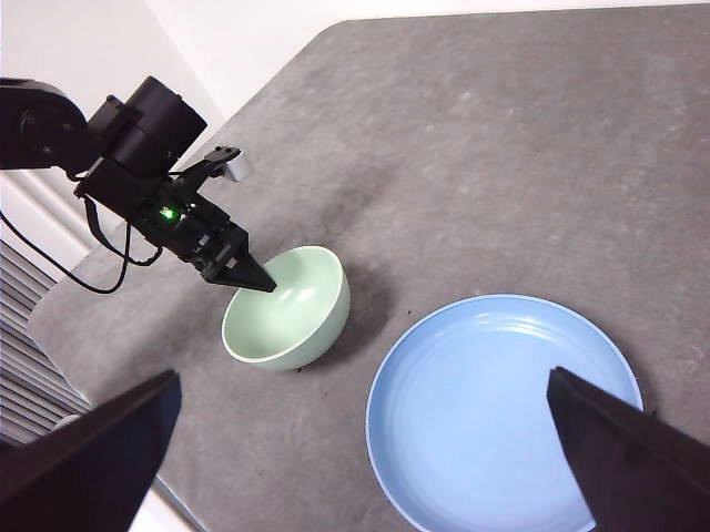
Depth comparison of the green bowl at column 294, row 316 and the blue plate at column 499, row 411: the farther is the green bowl.
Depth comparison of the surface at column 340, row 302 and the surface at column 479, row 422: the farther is the surface at column 340, row 302.
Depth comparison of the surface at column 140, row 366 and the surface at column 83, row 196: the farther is the surface at column 140, row 366.
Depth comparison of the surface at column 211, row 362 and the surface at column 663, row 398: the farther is the surface at column 211, row 362.
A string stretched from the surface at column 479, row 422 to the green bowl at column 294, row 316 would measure 22.4 cm.
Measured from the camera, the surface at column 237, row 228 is 48.9 cm away.
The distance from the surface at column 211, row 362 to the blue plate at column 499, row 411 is 30.8 cm.
